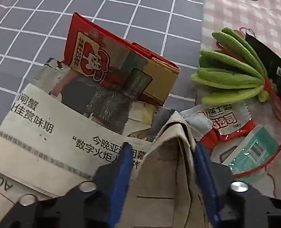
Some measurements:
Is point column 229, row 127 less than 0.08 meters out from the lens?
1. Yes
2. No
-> 2
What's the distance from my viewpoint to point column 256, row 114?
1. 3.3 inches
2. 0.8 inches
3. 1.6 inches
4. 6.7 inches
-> 4
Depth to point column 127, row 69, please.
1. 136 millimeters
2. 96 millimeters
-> 1
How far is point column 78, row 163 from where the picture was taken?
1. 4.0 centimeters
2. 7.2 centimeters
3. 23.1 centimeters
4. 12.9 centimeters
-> 4
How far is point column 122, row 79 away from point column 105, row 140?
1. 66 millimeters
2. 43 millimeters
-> 2
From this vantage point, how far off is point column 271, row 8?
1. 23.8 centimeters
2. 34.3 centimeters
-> 1
